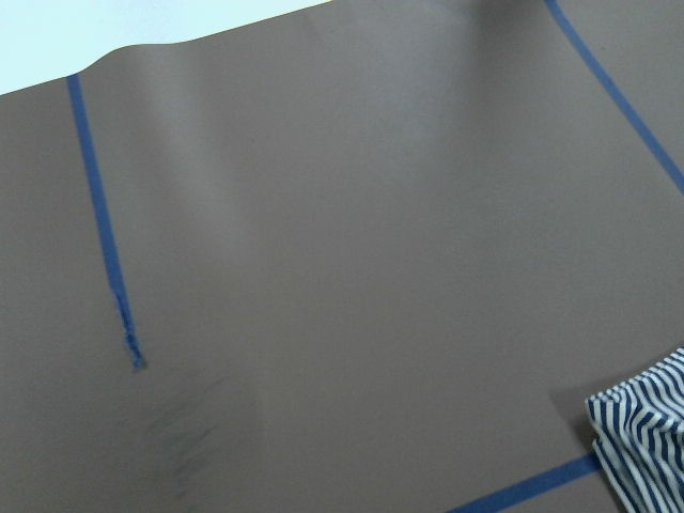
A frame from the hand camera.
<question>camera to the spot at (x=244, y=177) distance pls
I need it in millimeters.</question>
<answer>365mm.</answer>
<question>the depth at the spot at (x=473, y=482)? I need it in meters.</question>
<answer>0.28m.</answer>
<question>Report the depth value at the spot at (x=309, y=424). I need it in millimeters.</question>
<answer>299mm.</answer>
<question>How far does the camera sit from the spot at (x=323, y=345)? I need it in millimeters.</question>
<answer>317mm.</answer>
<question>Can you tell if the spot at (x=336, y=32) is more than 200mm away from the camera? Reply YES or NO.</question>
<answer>YES.</answer>
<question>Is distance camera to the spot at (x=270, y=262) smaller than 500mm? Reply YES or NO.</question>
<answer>YES.</answer>
